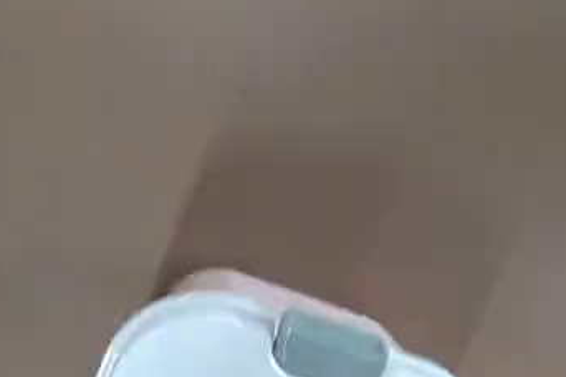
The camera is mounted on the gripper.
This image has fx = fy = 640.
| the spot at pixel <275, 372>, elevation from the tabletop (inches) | 6 |
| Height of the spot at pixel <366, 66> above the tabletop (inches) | 0 |
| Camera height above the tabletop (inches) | 19 |
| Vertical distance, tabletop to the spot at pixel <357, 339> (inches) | 6 |
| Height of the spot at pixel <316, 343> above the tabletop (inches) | 6 |
